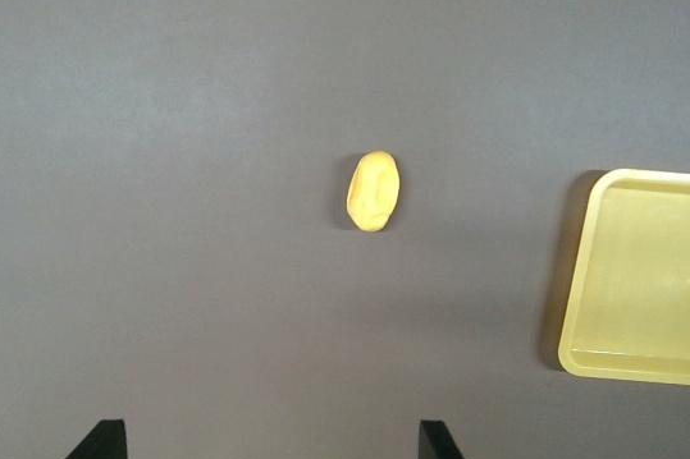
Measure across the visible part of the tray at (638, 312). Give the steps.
Actual size ≈ 25.8 cm
Edges: (633, 378), (649, 172)
Size in the image = √((649 − 633)² + (378 − 172)²) = 207 px
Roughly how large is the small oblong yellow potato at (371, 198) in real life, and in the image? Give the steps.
Actual size ≈ 9.0 cm
Edges: (363, 229), (385, 152)
Size in the image = √((385 − 363)² + (229 − 152)²) = 80 px
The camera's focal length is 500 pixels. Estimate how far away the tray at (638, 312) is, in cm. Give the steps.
Depth = focal length × actual size ÷ size in the image = 500 × 25.8 ÷ 207 = 62.3 cm
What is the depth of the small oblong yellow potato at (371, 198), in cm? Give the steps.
Depth = focal length × actual size ÷ size in the image = 500 × 9.0 ÷ 80 = 56.2 cm
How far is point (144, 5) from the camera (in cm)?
57.2
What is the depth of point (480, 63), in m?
0.574
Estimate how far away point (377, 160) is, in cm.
56.2
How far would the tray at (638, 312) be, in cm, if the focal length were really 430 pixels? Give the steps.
Depth = focal length × actual size ÷ size in the image = 430 × 25.8 ÷ 207 = 53.6 cm
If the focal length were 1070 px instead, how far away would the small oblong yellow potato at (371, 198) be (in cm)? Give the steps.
Depth = focal length × actual size ÷ size in the image = 1070 × 9.0 ÷ 80 = 120.4 cm
